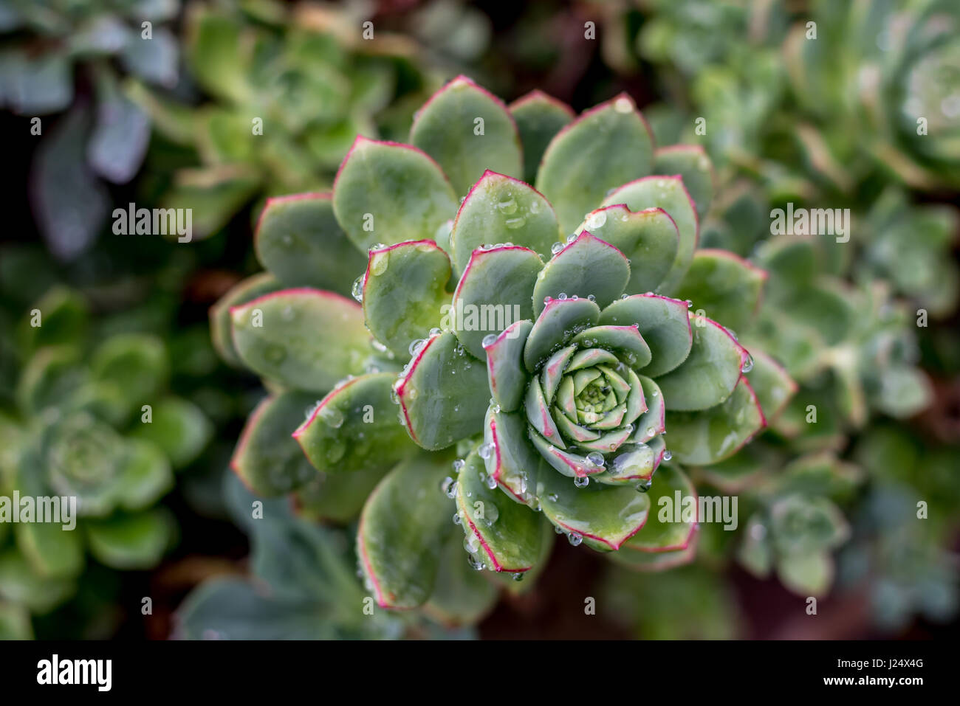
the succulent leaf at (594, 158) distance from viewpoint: 257 millimeters.
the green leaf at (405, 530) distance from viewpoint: 256 millimeters.
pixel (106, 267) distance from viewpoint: 378 millimeters.
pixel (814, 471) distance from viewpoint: 322 millimeters.
